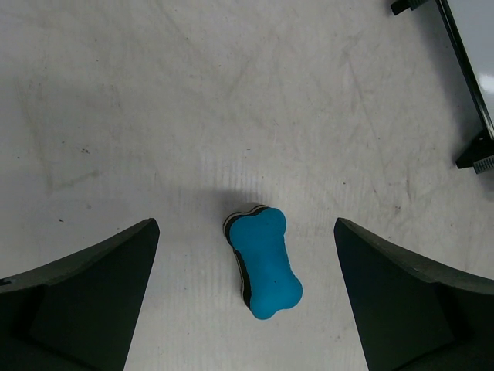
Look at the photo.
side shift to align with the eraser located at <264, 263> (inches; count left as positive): -0.5
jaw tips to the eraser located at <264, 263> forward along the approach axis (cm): 0.7
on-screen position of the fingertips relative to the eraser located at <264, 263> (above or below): above
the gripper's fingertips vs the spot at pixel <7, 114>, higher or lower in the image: lower
